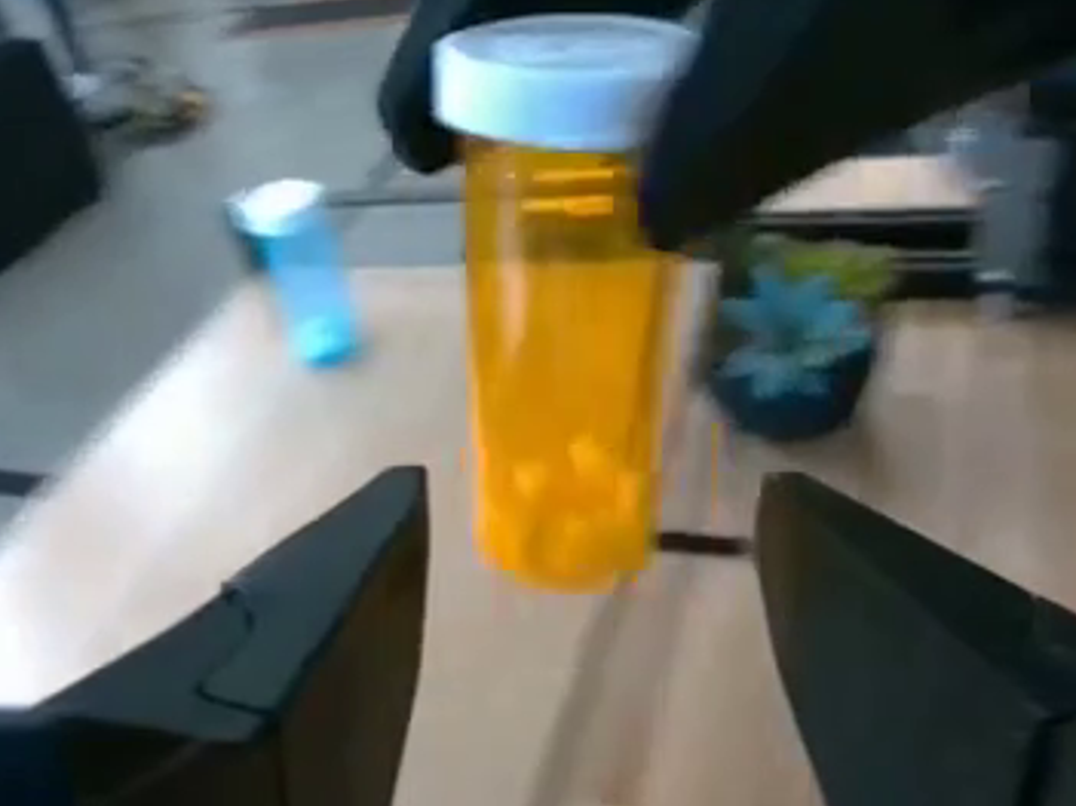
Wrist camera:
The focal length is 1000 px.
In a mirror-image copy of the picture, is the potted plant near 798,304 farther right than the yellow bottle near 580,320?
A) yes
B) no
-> B
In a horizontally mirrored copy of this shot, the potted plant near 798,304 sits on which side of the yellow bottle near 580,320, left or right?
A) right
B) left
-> B
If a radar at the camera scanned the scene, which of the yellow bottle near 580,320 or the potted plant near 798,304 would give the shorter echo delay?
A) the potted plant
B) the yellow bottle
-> B
